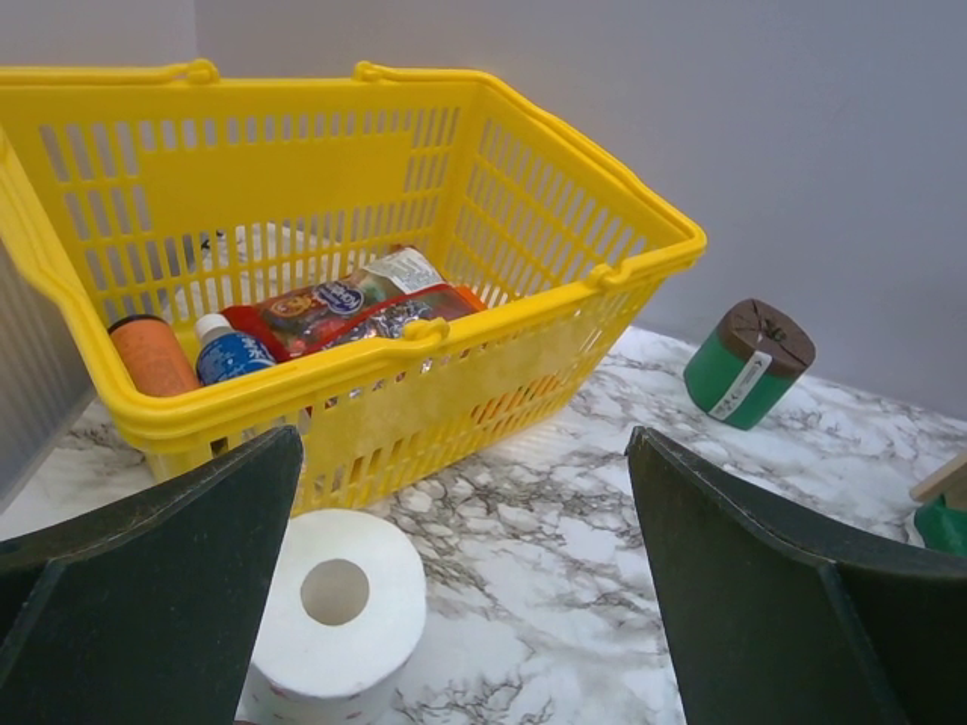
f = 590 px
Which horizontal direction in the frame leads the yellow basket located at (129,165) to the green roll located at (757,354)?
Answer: right
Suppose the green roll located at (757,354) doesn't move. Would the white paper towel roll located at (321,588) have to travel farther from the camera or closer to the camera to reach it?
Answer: farther
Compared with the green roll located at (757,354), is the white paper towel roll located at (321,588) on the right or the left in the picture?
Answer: left
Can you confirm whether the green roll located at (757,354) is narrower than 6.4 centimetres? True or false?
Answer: false
